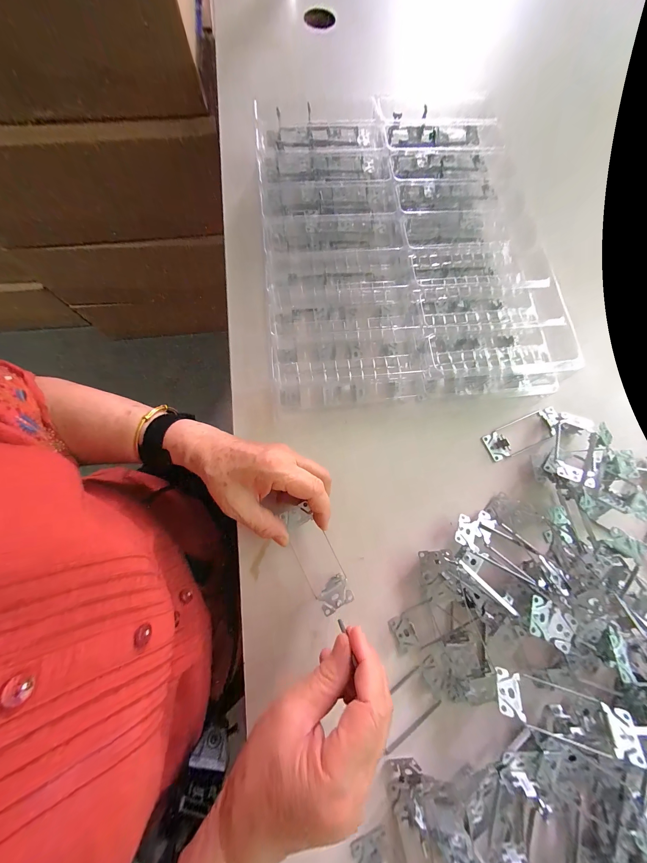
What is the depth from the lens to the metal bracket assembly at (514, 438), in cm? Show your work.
Edges: (483, 448), (558, 413)
Physical span parallel to the image plane ≈ 10.3 cm
Apparent span = √((558 − 483)² + (448 − 413)²) = 83 px
Focal length ≈ 280 px
Distance = focal length × physical span / apparent span = 280 × 10.3 / 83 = 34.7 cm
